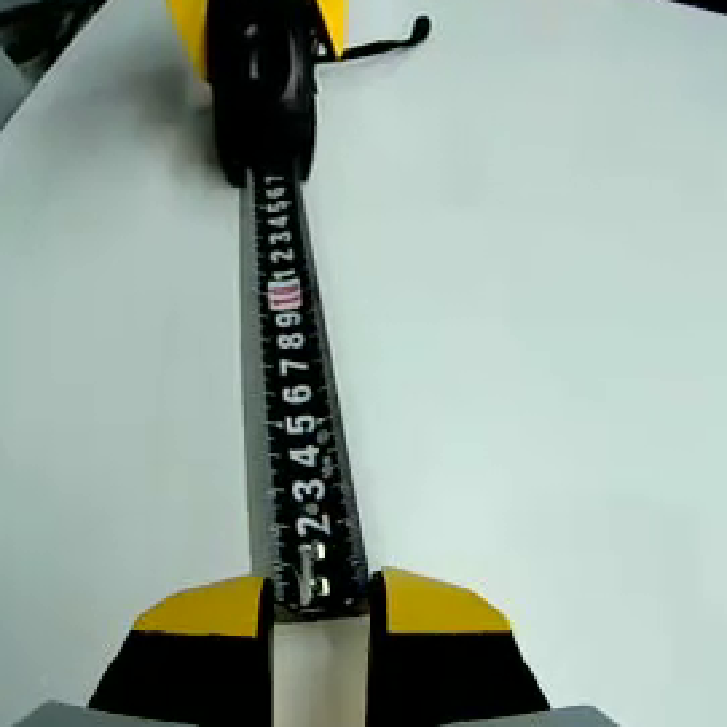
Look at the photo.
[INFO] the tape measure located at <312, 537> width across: 2.3 cm
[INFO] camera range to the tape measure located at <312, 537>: 13.0 cm
